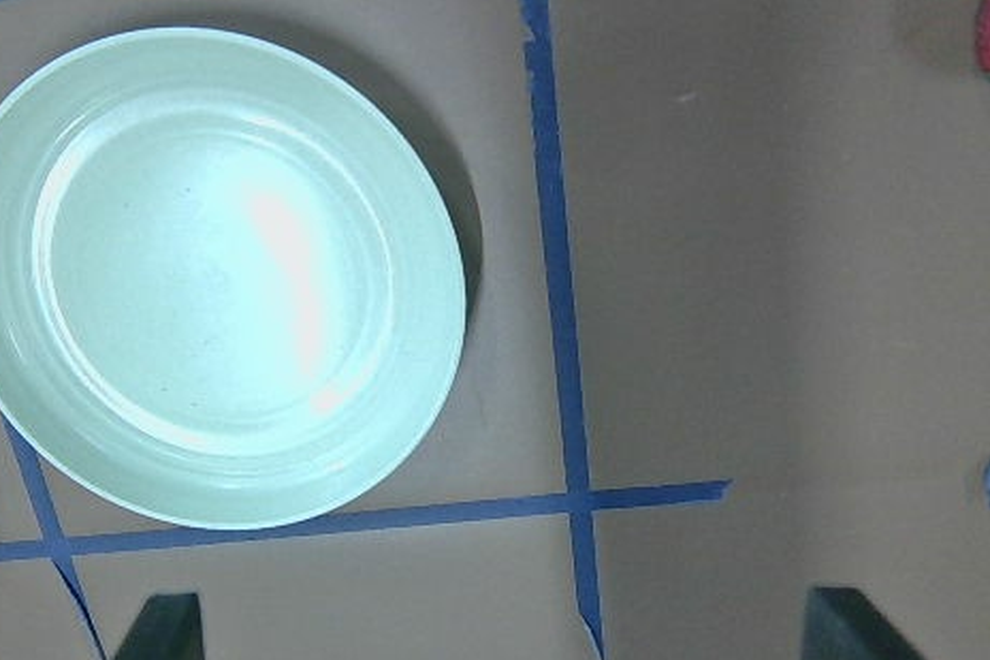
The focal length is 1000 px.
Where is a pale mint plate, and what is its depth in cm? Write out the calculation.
Position in the image: (205, 276)
Edges: (18, 89), (395, 467)
Apparent size = sqrt((395 - 18)**2 + (467 - 89)**2) = 534 px
True size ~ 19.6 cm
Depth = focal length * true size / apparent size = 1000 * 19.6 / 534 = 36.7 cm
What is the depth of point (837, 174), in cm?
36.4
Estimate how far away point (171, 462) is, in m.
0.418
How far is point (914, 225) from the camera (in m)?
0.369
